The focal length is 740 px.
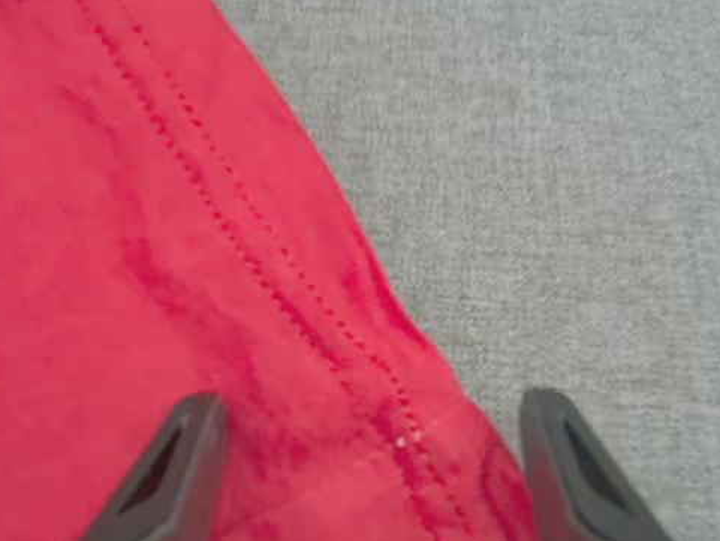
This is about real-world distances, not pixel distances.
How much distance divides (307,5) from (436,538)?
112mm

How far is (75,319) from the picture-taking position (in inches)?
4.37

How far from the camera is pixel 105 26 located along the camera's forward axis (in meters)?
0.133

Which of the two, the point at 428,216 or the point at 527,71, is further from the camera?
the point at 527,71

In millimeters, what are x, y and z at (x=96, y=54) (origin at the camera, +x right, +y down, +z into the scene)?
(-46, -37, 131)

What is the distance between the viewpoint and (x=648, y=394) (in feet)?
0.392

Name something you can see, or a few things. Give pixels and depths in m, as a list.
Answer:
- stitched hem (313, 321): 0.109 m

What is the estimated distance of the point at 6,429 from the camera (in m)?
0.102

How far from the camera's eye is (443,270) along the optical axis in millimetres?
128

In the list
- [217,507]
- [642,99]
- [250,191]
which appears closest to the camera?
[217,507]

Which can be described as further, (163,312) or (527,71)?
(527,71)

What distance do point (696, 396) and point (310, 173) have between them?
2.86 inches

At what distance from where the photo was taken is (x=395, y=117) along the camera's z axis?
145 mm

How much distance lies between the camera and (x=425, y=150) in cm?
14.1

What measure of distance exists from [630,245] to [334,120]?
0.193 ft

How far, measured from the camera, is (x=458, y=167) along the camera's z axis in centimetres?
14.0

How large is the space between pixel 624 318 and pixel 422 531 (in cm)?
5.4

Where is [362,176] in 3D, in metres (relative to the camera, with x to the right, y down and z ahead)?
(0.001, -0.017, 0.137)
